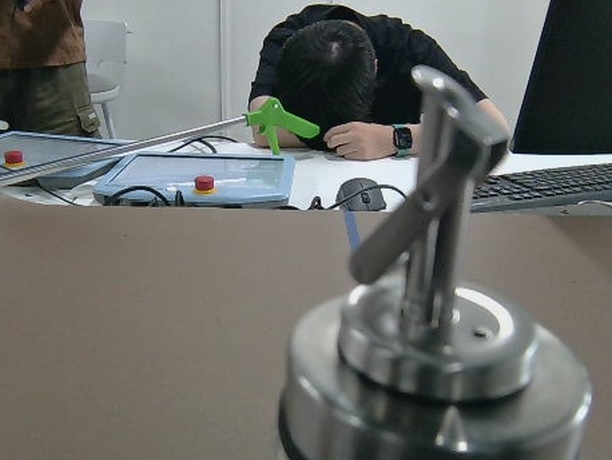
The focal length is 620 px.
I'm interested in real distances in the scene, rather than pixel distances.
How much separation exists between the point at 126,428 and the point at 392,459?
269 mm

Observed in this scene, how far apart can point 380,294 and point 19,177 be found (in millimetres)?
939

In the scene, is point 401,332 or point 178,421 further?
point 178,421

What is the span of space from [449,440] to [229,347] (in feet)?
1.069

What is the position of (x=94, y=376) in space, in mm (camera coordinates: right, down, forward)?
(-129, 89, 369)

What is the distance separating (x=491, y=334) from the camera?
0.103 m

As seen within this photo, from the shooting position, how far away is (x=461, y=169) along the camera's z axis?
0.311 ft

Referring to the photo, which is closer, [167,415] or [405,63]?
[167,415]

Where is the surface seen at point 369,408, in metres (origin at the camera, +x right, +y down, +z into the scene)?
(0.010, 0.028, 0.096)

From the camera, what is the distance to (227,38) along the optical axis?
245.5cm

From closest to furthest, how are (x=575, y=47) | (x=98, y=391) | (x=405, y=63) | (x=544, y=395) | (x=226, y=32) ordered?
1. (x=544, y=395)
2. (x=98, y=391)
3. (x=575, y=47)
4. (x=405, y=63)
5. (x=226, y=32)

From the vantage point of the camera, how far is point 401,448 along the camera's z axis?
0.092m

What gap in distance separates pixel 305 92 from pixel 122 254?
2.588 ft

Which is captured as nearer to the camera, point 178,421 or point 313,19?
point 178,421

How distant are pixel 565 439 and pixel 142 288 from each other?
0.417 meters

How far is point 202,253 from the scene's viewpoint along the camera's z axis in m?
0.542

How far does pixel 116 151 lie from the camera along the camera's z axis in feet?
3.306

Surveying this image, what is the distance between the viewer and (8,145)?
1127 mm

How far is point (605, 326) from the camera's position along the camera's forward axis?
1.484 feet

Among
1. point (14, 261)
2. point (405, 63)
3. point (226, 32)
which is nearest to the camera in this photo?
point (14, 261)

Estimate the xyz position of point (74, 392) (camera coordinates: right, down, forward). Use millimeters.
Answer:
(-135, 95, 353)

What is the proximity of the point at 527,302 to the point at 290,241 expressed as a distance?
0.696ft

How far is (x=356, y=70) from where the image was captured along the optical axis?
4.071 feet
